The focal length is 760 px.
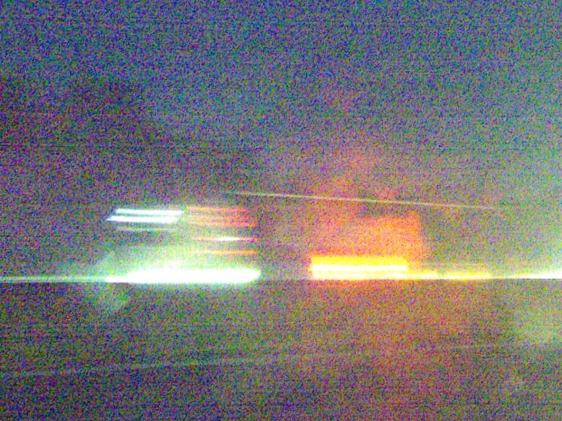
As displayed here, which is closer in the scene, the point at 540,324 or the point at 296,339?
the point at 296,339

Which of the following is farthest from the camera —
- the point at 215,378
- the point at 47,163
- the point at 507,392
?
the point at 47,163

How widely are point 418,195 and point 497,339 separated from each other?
2362 centimetres

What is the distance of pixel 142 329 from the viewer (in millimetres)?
10039

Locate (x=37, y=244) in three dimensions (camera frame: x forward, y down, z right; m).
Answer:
(53.59, 2.22, -15.24)

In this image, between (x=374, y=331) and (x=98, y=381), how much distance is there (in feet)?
13.6

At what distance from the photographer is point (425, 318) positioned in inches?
443

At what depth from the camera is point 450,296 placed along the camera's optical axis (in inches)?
453

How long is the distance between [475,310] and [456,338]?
2.66 ft

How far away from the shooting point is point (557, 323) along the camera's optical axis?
1186 centimetres

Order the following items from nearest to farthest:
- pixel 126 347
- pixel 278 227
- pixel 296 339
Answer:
pixel 126 347 < pixel 296 339 < pixel 278 227

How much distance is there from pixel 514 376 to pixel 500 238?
28.4 metres

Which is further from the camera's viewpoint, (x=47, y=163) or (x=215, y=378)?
(x=47, y=163)

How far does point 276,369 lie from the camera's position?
27.2 feet

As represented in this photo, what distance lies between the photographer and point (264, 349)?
995 centimetres

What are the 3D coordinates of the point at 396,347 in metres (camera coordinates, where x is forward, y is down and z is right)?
(10.30, 1.82, 1.58)

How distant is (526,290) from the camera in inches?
471

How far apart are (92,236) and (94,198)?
260 cm

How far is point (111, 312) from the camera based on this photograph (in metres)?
9.99

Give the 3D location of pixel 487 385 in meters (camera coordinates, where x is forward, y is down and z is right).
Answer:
(7.36, 1.70, 2.06)

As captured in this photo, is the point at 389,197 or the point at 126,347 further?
the point at 389,197

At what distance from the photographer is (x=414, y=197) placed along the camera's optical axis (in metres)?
34.0

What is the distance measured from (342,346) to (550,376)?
10.3 feet
